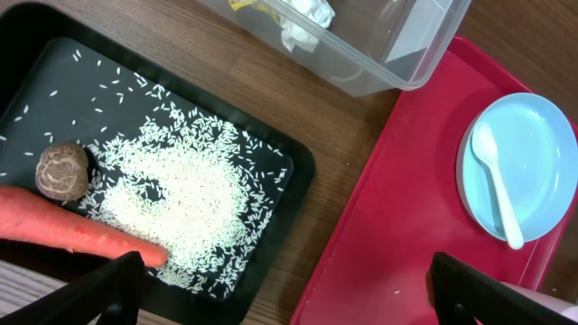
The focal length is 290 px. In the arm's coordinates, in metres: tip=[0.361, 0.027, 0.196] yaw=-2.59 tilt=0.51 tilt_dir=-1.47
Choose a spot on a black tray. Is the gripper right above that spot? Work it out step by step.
Black tray: at (187, 308)
Going straight down, the gripper lands at: (239, 195)
Offset right in the picture ≈ -0.049 m
Offset up in the picture ≈ -0.106 m
Picture right, in the arm's axes = (cos(yaw), sin(yaw)) = (cos(-2.59), sin(-2.59)) = (-0.852, -0.524)
Picture up, in the arm's axes = (-sin(yaw), cos(yaw)) = (0.524, -0.852)
Move = offset right × picture right + offset up × picture up = -0.049 × (-0.852, -0.524) + (-0.106) × (0.524, -0.852) = (-0.014, 0.116) m
Target = tip + move = (0.361, 0.027) + (-0.014, 0.116) = (0.347, 0.143) m
Distance to move = √((-0.014)² + 0.116²) = 0.117 m
Lined up (within 0.02 m)? 0.117 ≥ 0.02, so no
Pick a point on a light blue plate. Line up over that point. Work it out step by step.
Light blue plate: at (535, 136)
Going straight down, the gripper lands at: (239, 195)
Offset right in the picture ≈ 0.387 m
Offset up in the picture ≈ 0.073 m
Picture right, in the arm's axes = (cos(yaw), sin(yaw)) = (cos(-2.59), sin(-2.59)) = (-0.852, -0.524)
Picture up, in the arm's axes = (-sin(yaw), cos(yaw)) = (0.524, -0.852)
Move = offset right × picture right + offset up × picture up = 0.387 × (-0.852, -0.524) + 0.073 × (0.524, -0.852) = (-0.291, -0.265) m
Target = tip + move = (0.361, 0.027) + (-0.291, -0.265) = (0.070, -0.238) m
Distance to move = √((-0.291)² + (-0.265)²) = 0.394 m
Lined up to begin with (within 0.02 m)? 0.394 ≥ 0.02, so no
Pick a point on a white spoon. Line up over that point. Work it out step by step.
White spoon: at (484, 145)
Going straight down, the gripper lands at: (239, 195)
Offset right in the picture ≈ 0.297 m
Offset up in the picture ≈ 0.058 m
Picture right, in the arm's axes = (cos(yaw), sin(yaw)) = (cos(-2.59), sin(-2.59)) = (-0.852, -0.524)
Picture up, in the arm's axes = (-sin(yaw), cos(yaw)) = (0.524, -0.852)
Move = offset right × picture right + offset up × picture up = 0.297 × (-0.852, -0.524) + 0.058 × (0.524, -0.852) = (-0.223, -0.205) m
Target = tip + move = (0.361, 0.027) + (-0.223, -0.205) = (0.138, -0.178) m
Distance to move = √((-0.223)² + (-0.205)²) = 0.303 m
Lined up to begin with (within 0.02 m)? 0.303 ≥ 0.02, so no
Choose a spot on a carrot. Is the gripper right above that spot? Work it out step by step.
Carrot: at (37, 222)
Going straight down, the gripper lands at: (239, 195)
Offset right in the picture ≈ -0.158 m
Offset up in the picture ≈ -0.015 m
Picture right, in the arm's axes = (cos(yaw), sin(yaw)) = (cos(-2.59), sin(-2.59)) = (-0.852, -0.524)
Picture up, in the arm's axes = (-sin(yaw), cos(yaw)) = (0.524, -0.852)
Move = offset right × picture right + offset up × picture up = -0.158 × (-0.852, -0.524) + (-0.015) × (0.524, -0.852) = (0.127, 0.096) m
Target = tip + move = (0.361, 0.027) + (0.127, 0.096) = (0.488, 0.123) m
Distance to move = √(0.127² + 0.096²) = 0.159 m
Lined up (within 0.02 m)? 0.159 ≥ 0.02, so no
